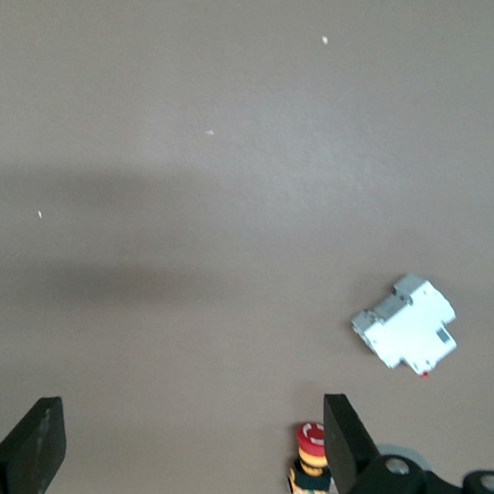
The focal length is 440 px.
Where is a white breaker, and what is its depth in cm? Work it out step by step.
Position in the image: (404, 322)
Edge pixels: (378, 356), (445, 298)
Size in pixels = sqrt((445 - 378)^2 + (356 - 298)^2) = 89 px
Real size: about 7.8 cm
Depth = focal length * real size / size in pixels = 440 * 7.8 / 89 = 38.6 cm
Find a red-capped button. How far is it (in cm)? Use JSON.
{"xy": [312, 459], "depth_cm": 40.7}
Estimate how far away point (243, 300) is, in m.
0.412
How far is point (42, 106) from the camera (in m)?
0.377
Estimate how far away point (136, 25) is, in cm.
37.1
